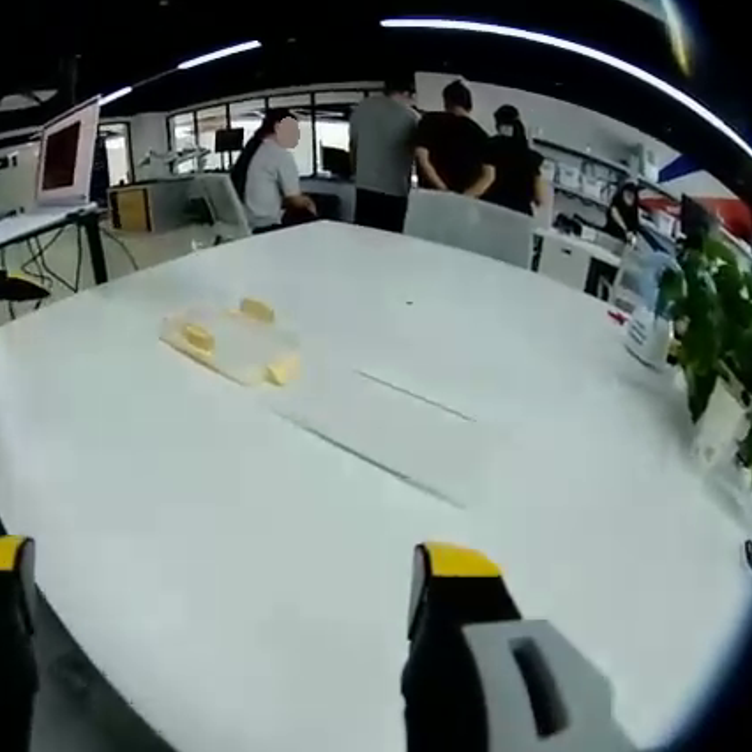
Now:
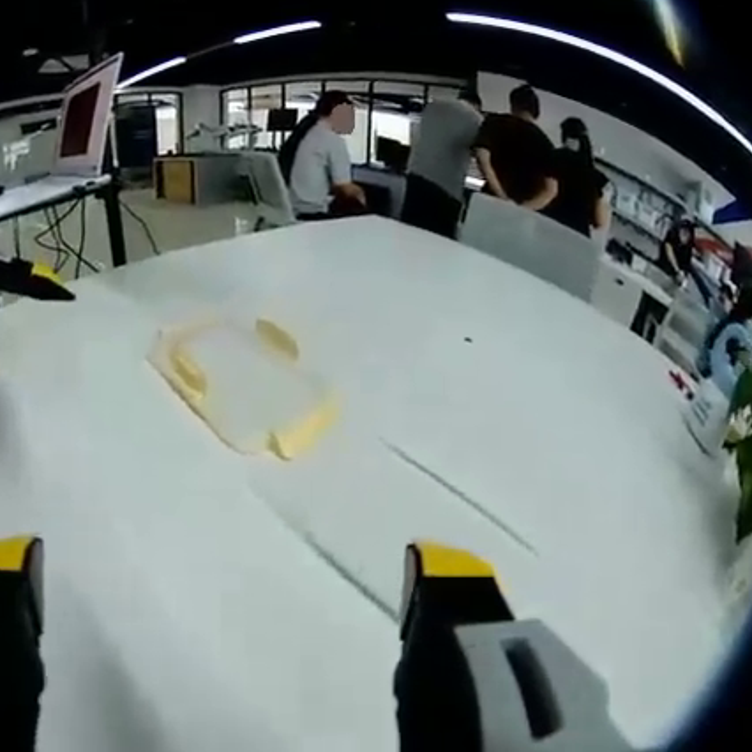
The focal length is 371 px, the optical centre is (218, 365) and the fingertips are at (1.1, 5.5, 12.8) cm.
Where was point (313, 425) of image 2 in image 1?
[295, 361]
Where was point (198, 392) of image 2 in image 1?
[206, 351]
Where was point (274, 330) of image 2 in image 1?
[256, 306]
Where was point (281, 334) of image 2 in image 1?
[262, 307]
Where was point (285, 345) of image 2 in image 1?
[263, 315]
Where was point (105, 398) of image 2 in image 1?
[132, 365]
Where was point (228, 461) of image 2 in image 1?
[238, 390]
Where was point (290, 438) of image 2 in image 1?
[282, 370]
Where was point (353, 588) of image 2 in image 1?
[345, 452]
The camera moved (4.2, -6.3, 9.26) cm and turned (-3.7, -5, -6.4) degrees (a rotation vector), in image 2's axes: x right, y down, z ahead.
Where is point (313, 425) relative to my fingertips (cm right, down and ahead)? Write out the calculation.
Same point in image 1: (295, 361)
Lens distortion: small
Without the rotation = (295, 361) rotated by (3.7, 5, 6.4) degrees = (331, 347)
Shift in y = 347 - 425 = -78 px
Pixels from centre = 347 - 365 = -18 px
Depth = (focal length × move down - pixels from centre × move ahead) / shift = (371 × (-6.3) - (-18) × 9.26) / (-78) = (-2337.3 - (-166.68)) / (-78) = -2170.62 / (-78) = 27.8 cm
Right of the camera ≈ 7.4 cm
Down from the camera ≈ 4.7 cm
From the fingertips = (right, down, depth) - fingertips = (7.4, 4.7, 27.8) - (1.1, 5.5, 12.8) = (6.3, -0.8, 15.0) cm
Would the fingertips close on that exact spot? no
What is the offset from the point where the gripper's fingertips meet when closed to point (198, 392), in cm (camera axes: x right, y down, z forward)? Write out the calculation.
Same point in image 1: (206, 351)
Lens distortion: small
Without the rotation = (206, 351) rotated by (3.7, 5, 6.4) degrees = (241, 327)
Shift in y = 327 - 392 = -65 px
Pixels from centre = 327 - 365 = -38 px
Depth = (focal length × move down - pixels from centre × move ahead) / shift = (371 × (-6.3) - (-38) × 9.26) / (-65) = (-2337.3 - (-351.88)) / (-65) = -1985.42 / (-65) = 30.5 cm
Right of the camera = (x - centre x) × depth / focal length = (198 - 218) × 30.5 / 371 = -1.6 cm
Down from the camera = (y - centre y) × depth / focal length = (392 - 365) × 30.5 / 371 = 2.2 cm
From the fingertips = (right, down, depth) - fingertips = (-1.6, 2.2, 30.5) - (1.1, 5.5, 12.8) = (-2.7, -3.3, 17.7) cm
Would the fingertips close on that exact spot? no
